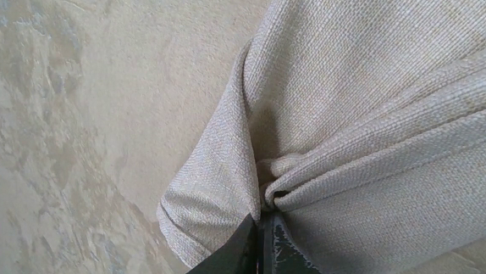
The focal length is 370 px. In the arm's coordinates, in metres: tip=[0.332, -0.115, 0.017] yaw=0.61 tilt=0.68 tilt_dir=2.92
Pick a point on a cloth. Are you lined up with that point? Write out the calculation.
Cloth: at (428, 111)
Going straight down, the gripper lands at: (278, 208)
Offset right in the image ≈ 0.058 m
Offset up in the image ≈ 0.053 m
Image right, in the arm's axes = (cos(yaw), sin(yaw)) = (cos(0.61), sin(0.61)) = (0.820, 0.573)
Image up, in the arm's axes = (-sin(yaw), cos(yaw)) = (-0.573, 0.820)
Move = offset right × image right + offset up × image up = 0.058 × (0.820, 0.573) + 0.053 × (-0.573, 0.820) = (0.017, 0.077) m
Goal = tip + move = (0.332, -0.115) + (0.017, 0.077) = (0.349, -0.038) m
Length of the move = √(0.017² + 0.077²) = 0.079 m
Lined up (within 0.02 m)? 0.079 ≥ 0.02, so no
